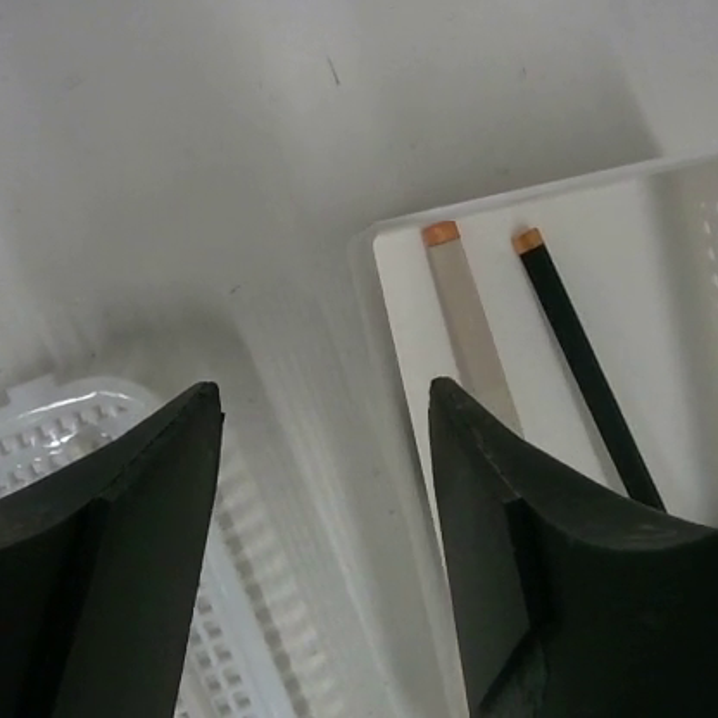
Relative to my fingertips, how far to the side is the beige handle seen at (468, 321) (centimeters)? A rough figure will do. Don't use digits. Right by five centimetres
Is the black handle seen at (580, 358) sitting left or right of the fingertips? Right
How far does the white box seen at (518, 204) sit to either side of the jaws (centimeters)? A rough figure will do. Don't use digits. Right by six centimetres
